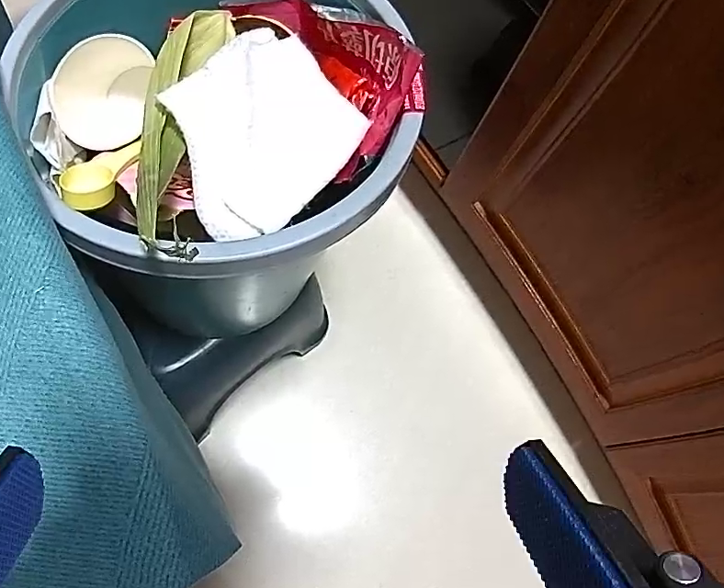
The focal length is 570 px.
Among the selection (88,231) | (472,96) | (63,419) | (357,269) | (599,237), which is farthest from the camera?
(357,269)

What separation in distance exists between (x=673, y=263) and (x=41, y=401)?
17.55 inches

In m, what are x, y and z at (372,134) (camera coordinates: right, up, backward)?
(0.007, 0.088, -0.305)

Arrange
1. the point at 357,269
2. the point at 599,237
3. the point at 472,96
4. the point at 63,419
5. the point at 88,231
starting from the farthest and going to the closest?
1. the point at 357,269
2. the point at 472,96
3. the point at 599,237
4. the point at 88,231
5. the point at 63,419

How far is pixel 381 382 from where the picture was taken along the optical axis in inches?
26.96

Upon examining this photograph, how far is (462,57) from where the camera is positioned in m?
0.515

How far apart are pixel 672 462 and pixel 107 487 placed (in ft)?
1.834

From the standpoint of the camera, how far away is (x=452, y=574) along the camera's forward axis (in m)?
0.625

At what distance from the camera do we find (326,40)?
1.153ft

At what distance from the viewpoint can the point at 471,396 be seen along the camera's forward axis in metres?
0.698

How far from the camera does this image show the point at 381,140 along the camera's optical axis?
0.301 metres

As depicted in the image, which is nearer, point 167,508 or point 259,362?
point 167,508

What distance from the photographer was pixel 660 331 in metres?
0.465

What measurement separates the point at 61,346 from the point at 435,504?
22.55 inches

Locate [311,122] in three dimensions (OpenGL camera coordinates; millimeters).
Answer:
(-26, 94, -301)

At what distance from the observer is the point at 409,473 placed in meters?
0.656

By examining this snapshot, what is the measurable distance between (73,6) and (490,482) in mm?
658

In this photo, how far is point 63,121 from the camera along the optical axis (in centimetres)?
29.8

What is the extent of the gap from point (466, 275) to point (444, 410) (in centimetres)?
18.2

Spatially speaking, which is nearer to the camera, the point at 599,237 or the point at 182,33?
the point at 182,33

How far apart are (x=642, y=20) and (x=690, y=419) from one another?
35.6 centimetres

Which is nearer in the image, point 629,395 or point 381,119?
point 381,119

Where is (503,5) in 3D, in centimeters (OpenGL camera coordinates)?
(12.8, 24.3, -42.9)
